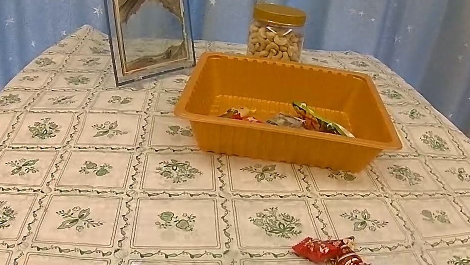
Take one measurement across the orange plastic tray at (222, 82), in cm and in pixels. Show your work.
Physical span ~ 27.2 cm
Opposite edges: (180, 97), (393, 127)
Span in pixels = sqrt((393 - 180)**2 + (127 - 97)**2) = 215 px
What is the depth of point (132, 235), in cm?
34.2
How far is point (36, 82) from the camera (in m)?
0.572
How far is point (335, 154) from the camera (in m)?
0.452
